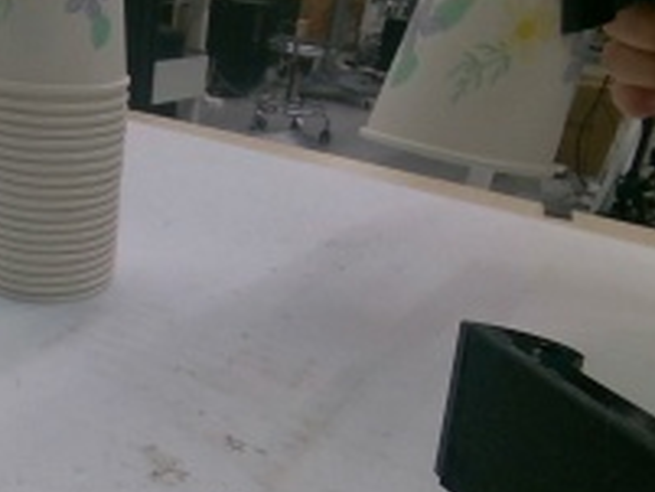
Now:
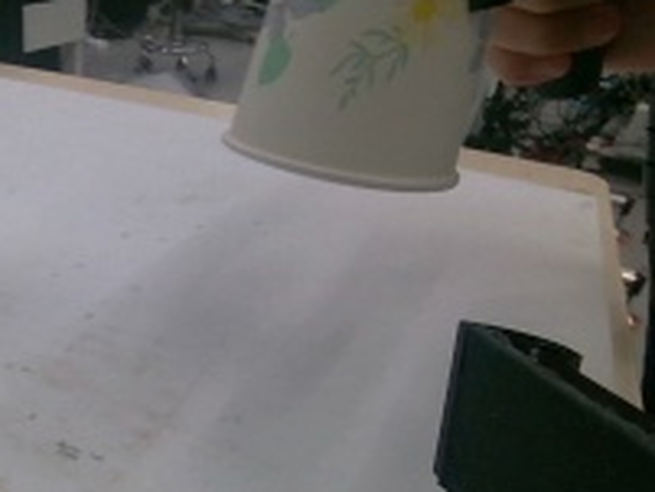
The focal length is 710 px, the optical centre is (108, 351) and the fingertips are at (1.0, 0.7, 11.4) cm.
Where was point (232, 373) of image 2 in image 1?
[377, 393]
